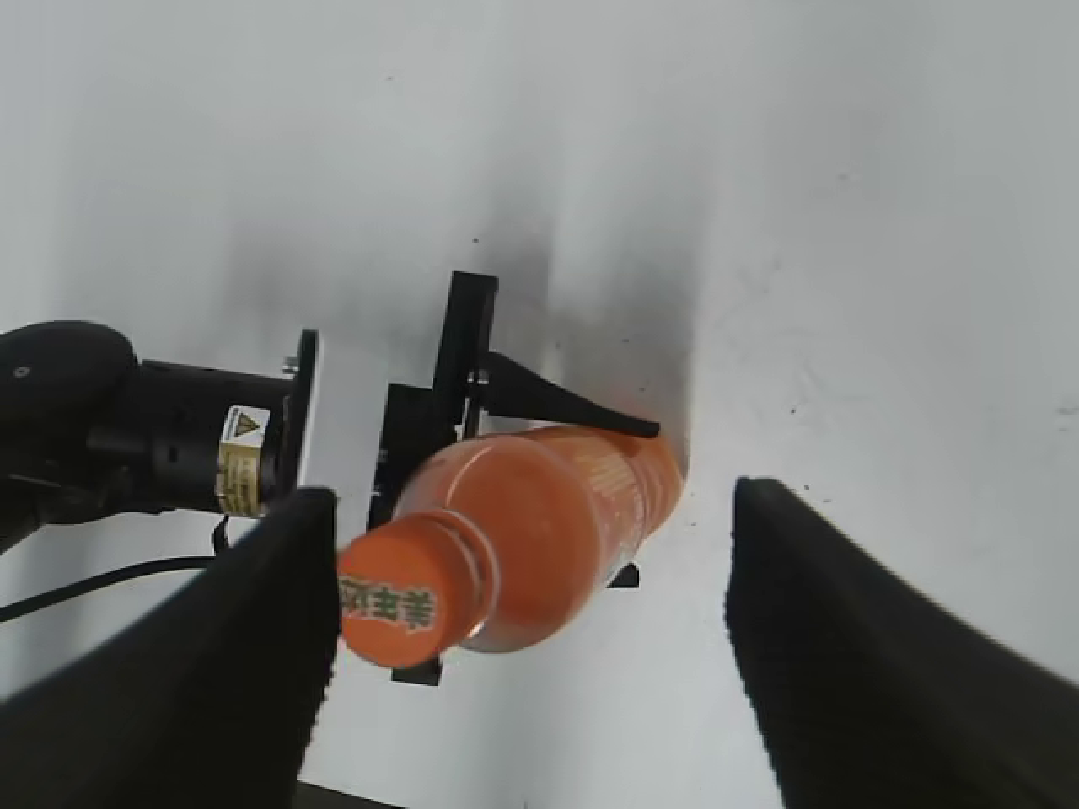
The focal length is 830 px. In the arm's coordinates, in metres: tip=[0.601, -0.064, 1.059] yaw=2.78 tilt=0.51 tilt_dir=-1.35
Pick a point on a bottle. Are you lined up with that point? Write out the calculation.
Bottle: at (557, 508)
Spot straight below the gripper: (700, 424)
Offset right in the picture ≈ -0.019 m
Offset up in the picture ≈ -0.009 m
Picture right, in the arm's axes = (cos(yaw), sin(yaw)) = (cos(2.78), sin(2.78)) = (-0.935, 0.354)
Picture up, in the arm's axes = (-sin(yaw), cos(yaw)) = (-0.354, -0.935)
Move = offset right · picture right + offset up · picture up = -0.019 · (-0.935, 0.354) + (-0.009) · (-0.354, -0.935) = (0.021, 0.002) m
Target = tip + move = (0.601, -0.064) + (0.021, 0.002) = (0.622, -0.062) m
Length of the move = √(0.021² + 0.002²) = 0.021 m
Lined up (within 0.02 m)? 0.021 ≥ 0.02, so no
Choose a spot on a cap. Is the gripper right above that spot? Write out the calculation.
Cap: at (402, 597)
Spot straight below the gripper: (700, 424)
Offset right in the picture ≈ -0.038 m
Offset up in the picture ≈ -0.020 m
Picture right, in the arm's axes = (cos(yaw), sin(yaw)) = (cos(2.78), sin(2.78)) = (-0.935, 0.354)
Picture up, in the arm's axes = (-sin(yaw), cos(yaw)) = (-0.354, -0.935)
Move = offset right · picture right + offset up · picture up = -0.038 · (-0.935, 0.354) + (-0.020) · (-0.354, -0.935) = (0.043, 0.005) m
Target = tip + move = (0.601, -0.064) + (0.043, 0.005) = (0.644, -0.059) m
Length of the move = √(0.043² + 0.005²) = 0.043 m
Lined up (within 0.02 m)? 0.043 ≥ 0.02, so no
